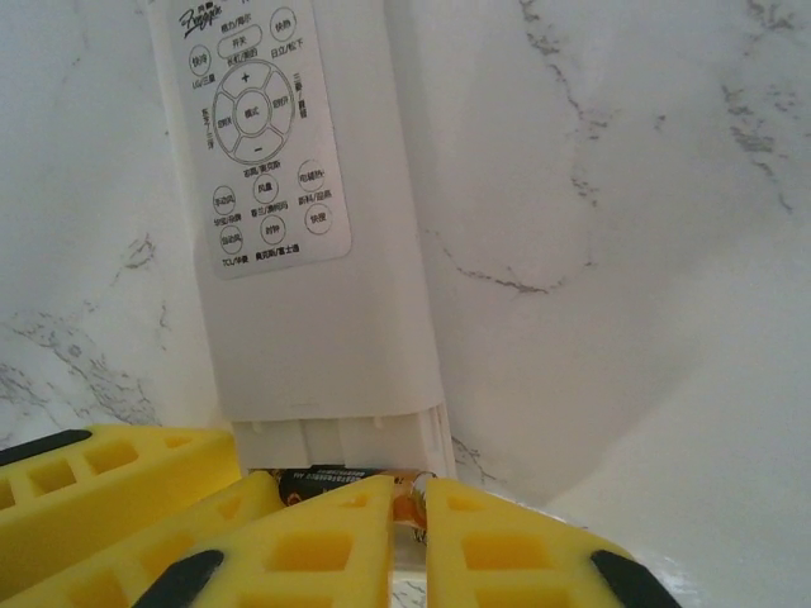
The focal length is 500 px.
Is the pointing axis of your fingers within 4cm of the white remote control at [280, 95]?
No.
Distance the end effector must still advance to come level with the white remote control at [280, 95]?
3.7cm.
